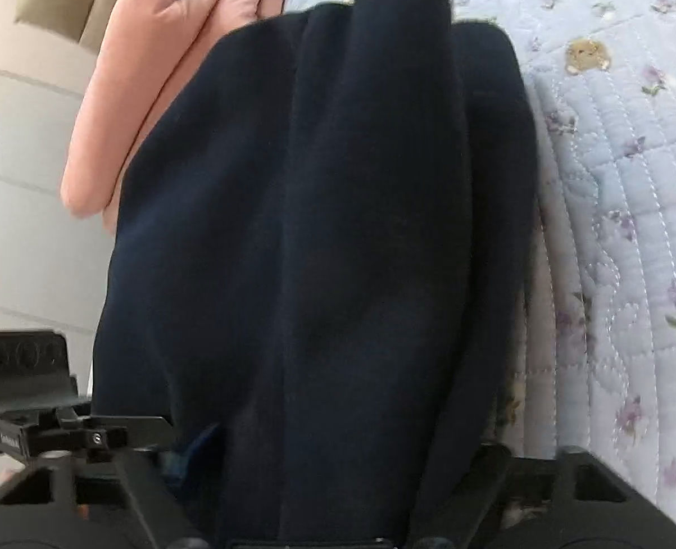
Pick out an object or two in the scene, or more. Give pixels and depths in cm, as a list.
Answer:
- pink quilted blanket (173, 62): 44.8 cm

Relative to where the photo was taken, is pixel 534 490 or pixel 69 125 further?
pixel 69 125

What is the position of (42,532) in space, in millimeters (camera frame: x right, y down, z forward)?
(-47, 40, 45)

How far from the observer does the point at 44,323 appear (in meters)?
1.19

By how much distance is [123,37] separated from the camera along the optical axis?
1.323 feet

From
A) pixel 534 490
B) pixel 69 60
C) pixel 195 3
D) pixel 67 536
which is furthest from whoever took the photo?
pixel 69 60

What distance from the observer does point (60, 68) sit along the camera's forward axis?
1.29m

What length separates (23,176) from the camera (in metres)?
1.24

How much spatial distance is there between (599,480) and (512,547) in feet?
0.12

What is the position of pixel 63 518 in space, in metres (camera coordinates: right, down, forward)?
(-0.046, 0.040, 0.050)

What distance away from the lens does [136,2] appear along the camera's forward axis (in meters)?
0.36

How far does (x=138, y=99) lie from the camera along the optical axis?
0.50 metres

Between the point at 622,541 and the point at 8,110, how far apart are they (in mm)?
1942

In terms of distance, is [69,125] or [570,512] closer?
[570,512]

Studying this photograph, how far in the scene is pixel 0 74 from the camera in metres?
1.19

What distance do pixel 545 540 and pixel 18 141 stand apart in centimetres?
184.8

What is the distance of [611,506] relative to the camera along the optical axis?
0.06 m

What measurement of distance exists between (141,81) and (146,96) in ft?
0.10
